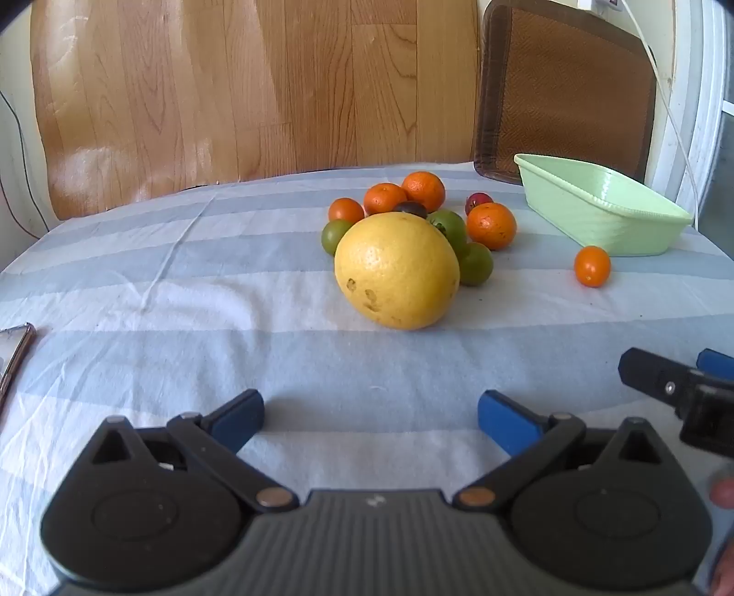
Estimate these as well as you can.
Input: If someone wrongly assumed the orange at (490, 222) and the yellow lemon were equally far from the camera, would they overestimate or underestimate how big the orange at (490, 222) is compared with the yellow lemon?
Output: underestimate
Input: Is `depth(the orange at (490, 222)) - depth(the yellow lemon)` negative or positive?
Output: positive
